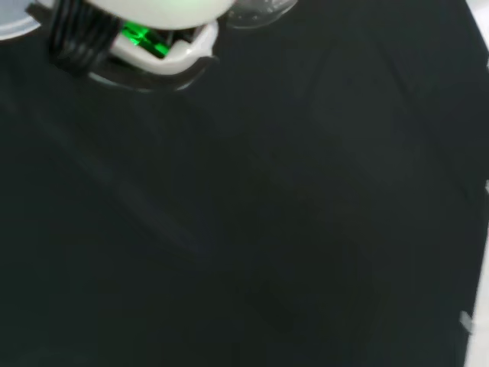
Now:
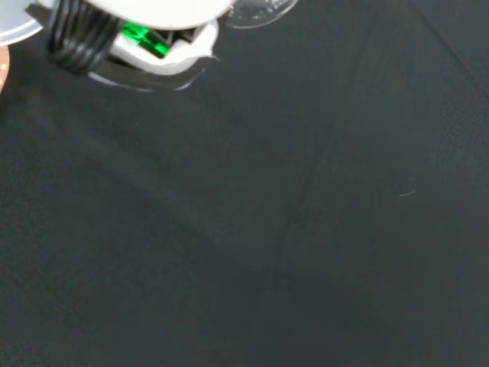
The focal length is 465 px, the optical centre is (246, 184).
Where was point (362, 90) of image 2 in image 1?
[318, 105]
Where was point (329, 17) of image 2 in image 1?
[295, 32]
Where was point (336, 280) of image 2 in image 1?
[276, 282]
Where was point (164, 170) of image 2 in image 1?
[124, 164]
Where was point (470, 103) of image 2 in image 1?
[411, 128]
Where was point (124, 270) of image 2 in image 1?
[75, 259]
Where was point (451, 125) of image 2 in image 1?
[392, 147]
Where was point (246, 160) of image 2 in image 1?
[204, 162]
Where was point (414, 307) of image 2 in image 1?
[342, 313]
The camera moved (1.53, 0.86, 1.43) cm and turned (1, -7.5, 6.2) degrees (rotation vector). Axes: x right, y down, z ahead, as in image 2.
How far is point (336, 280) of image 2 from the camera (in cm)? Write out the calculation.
Same point in image 1: (276, 282)
Lens distortion: small
Without the rotation = (276, 282) rotated by (-1, 7.5, -6.2) degrees = (349, 285)
Disparity in x = 349 - 336 = 13 px
Pixels from centre = 349 - 246 = 103 px
Depth = (focal length * move right - pixels from centre * move ahead) / disparity = (465 * 1.53 - 103 * 1.43) / 13 = (711.45 - 147.29) / 13 = 564.16 / 13 = 43.4 cm
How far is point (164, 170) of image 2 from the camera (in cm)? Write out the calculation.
Same point in image 1: (124, 164)
Lens distortion: small
Without the rotation = (124, 164) rotated by (-1, 7.5, -6.2) degrees = (186, 182)
Disparity in x = 186 - 164 = 22 px
Pixels from centre = 186 - 246 = -60 px
Depth = (focal length * move right - pixels from centre * move ahead) / disparity = (465 * 1.53 - (-60) * 1.43) / 22 = (711.45 - (-85.8)) / 22 = 797.25 / 22 = 36.2 cm
